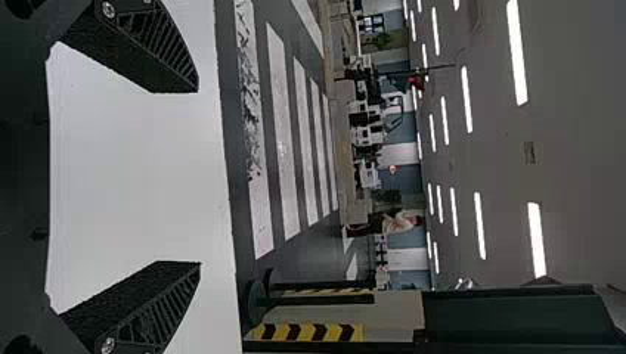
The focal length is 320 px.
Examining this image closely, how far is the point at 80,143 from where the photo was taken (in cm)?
34.4

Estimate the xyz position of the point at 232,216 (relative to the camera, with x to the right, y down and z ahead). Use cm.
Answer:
(-58.9, 28.0, 220.9)

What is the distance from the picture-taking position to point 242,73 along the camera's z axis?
8.517 feet

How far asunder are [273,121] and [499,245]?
4.100m

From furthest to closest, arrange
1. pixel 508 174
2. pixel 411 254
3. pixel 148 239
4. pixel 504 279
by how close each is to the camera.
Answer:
pixel 411 254 > pixel 504 279 > pixel 508 174 > pixel 148 239

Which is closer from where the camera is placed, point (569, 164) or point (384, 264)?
point (569, 164)

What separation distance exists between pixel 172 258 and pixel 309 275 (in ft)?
12.190

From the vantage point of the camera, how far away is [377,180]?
9655 mm

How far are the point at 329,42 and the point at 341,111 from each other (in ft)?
5.269

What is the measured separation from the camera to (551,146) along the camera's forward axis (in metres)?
3.213

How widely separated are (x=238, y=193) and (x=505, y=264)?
441.4 cm

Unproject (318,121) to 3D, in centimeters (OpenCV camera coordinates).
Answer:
(0.1, -91.6, 545.0)

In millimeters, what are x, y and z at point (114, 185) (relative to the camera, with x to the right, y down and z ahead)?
(-244, 11, 382)

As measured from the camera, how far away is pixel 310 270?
4077mm

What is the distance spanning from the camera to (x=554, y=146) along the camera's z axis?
3149mm

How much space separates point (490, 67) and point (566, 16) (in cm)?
200.8

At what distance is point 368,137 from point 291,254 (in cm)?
668.9

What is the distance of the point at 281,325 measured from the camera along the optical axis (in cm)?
232.9

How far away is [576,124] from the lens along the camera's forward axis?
2.771m

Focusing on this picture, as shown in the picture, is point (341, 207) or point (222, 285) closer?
point (222, 285)

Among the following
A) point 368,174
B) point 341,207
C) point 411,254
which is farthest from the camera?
point 411,254

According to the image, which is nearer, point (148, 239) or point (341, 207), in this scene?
point (148, 239)

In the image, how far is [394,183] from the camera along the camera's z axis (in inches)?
497.48
